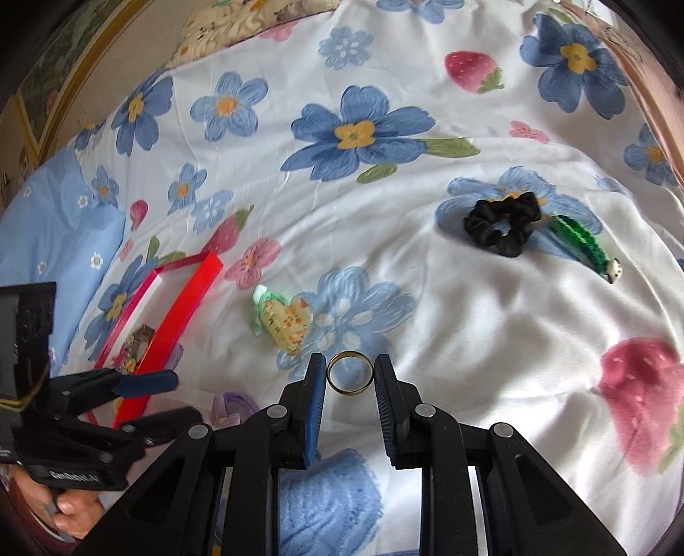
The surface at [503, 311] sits 6.2 in from the camera.
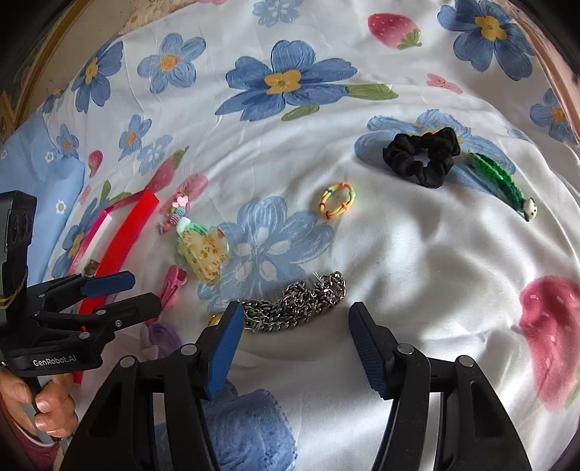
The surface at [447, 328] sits 3.5 in from the camera.
